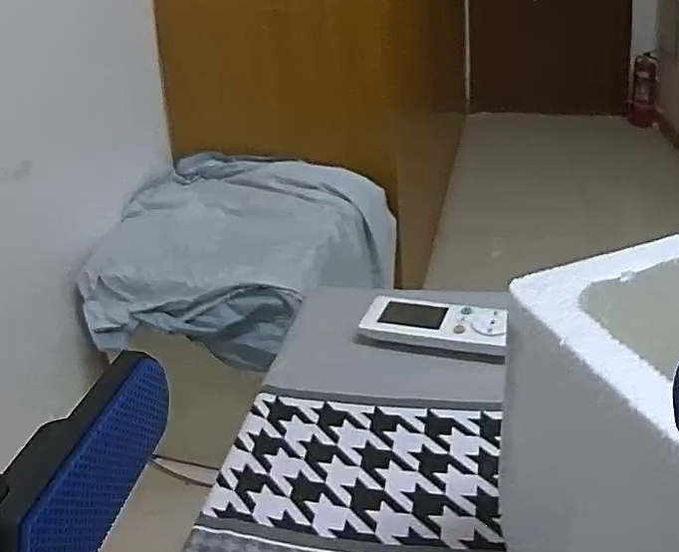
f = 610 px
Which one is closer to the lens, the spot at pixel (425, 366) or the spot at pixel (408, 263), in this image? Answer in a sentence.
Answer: Between the spot at pixel (425, 366) and the spot at pixel (408, 263), the one closer to the camera is the spot at pixel (425, 366).
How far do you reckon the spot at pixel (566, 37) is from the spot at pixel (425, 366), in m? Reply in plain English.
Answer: Straight-line distance, the spot at pixel (566, 37) to the spot at pixel (425, 366): 3.6 meters.
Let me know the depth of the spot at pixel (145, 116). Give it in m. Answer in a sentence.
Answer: The spot at pixel (145, 116) lies at roughly 1.4 meters from the camera.
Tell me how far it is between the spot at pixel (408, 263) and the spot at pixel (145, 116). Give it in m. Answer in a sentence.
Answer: Between the spot at pixel (408, 263) and the spot at pixel (145, 116), the distance is 0.8 meters.
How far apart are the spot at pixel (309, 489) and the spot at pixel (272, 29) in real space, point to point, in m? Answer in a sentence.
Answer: Going straight from the spot at pixel (309, 489) to the spot at pixel (272, 29) covers 1.2 meters.
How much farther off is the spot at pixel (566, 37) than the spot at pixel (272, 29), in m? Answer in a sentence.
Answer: The spot at pixel (566, 37) is more remote from the camera than the spot at pixel (272, 29) by 2.1 meters.
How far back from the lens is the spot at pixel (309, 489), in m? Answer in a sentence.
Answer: Seen from the camera, the spot at pixel (309, 489) lies at a depth of 0.4 meters.
